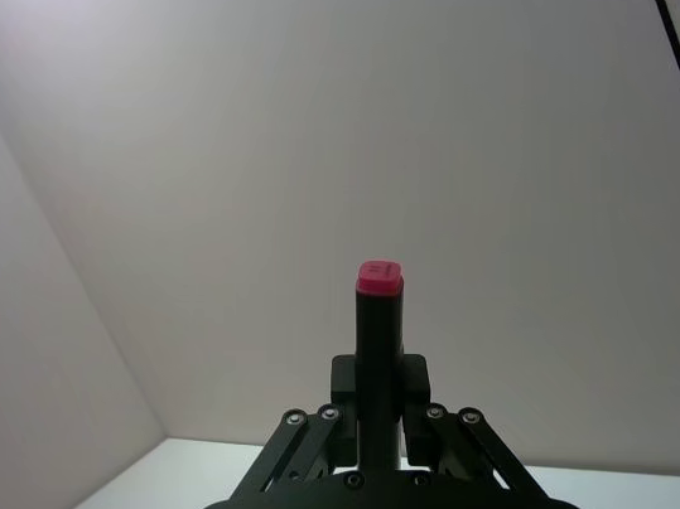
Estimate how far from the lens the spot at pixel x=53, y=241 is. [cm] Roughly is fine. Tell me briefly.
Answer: Depth: 92 centimeters.
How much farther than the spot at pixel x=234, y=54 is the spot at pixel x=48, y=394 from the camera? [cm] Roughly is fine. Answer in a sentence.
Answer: That's about 38 centimeters.
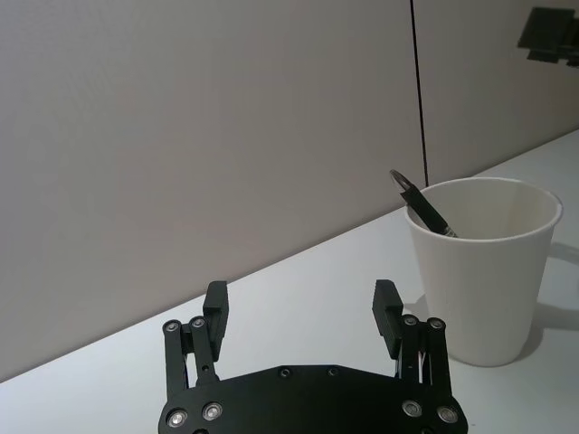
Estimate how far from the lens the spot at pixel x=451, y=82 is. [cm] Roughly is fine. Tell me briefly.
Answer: Depth: 46 centimeters.
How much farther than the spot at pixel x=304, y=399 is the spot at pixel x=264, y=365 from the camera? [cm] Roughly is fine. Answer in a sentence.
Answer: That's about 18 centimeters.
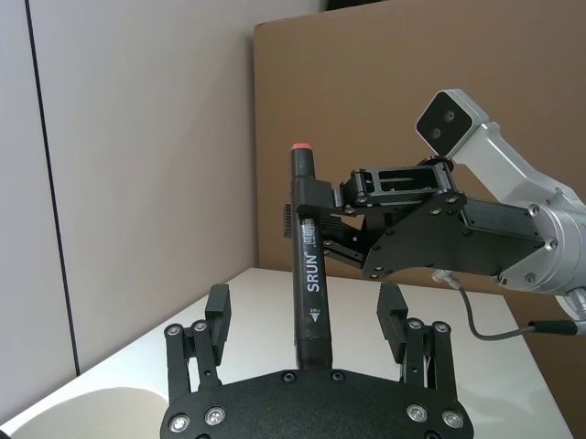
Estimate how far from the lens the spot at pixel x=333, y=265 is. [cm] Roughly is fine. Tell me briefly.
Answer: Depth: 78 centimeters.
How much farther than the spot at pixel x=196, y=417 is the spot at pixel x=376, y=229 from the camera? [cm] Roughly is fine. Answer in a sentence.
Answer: That's about 8 centimeters.
